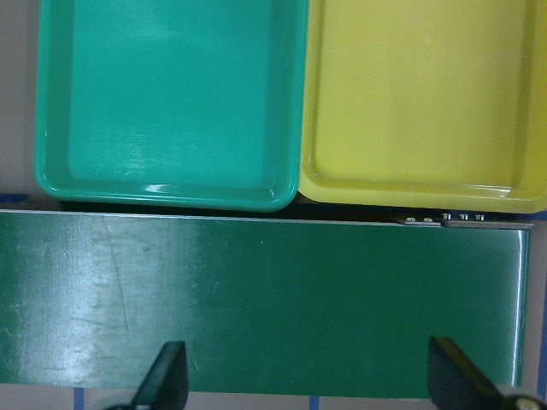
I'm trying to figure out how much farther back pixel (402,178) is than pixel (137,272). Any idea? No need to be exact.
Answer: About 61 mm further away.
How much depth separates pixel (521,266) from pixel (126,123)? No need to be exact.
Answer: By about 57 mm.
Calculate the distance from pixel (126,123) to pixel (402,178). No need to be exact.
Answer: My estimate is 282 mm.
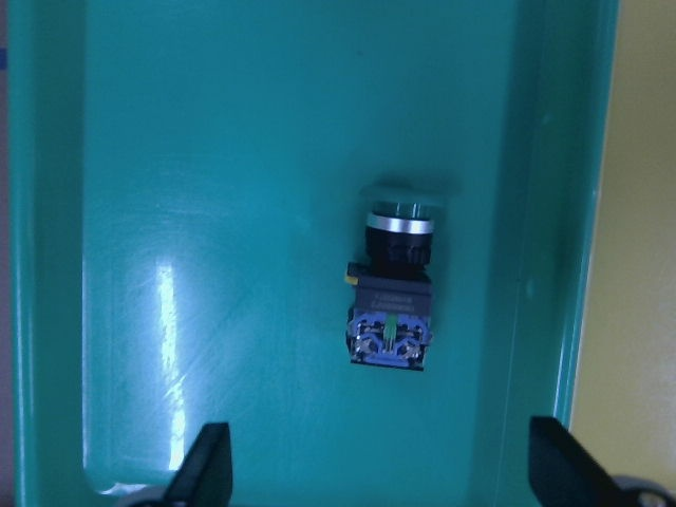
I'm trying to figure out how much farther back pixel (102,346) is than pixel (22,222). Any idea? No need to be exact.
Answer: About 37 mm further away.
Calculate the distance from pixel (501,193) to pixel (132,154). No need to be exact.
Answer: My estimate is 185 mm.
